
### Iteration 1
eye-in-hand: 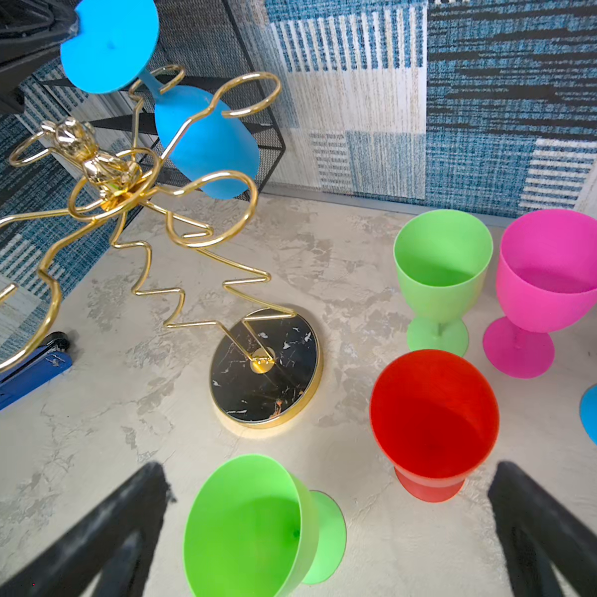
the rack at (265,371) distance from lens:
44 cm.

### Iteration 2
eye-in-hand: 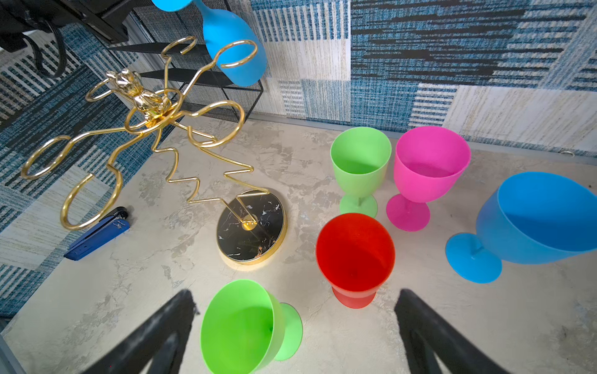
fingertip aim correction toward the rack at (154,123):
Left: 15 cm and up: 4 cm.
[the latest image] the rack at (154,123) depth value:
23 cm.
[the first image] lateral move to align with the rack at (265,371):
Left: 8 cm.
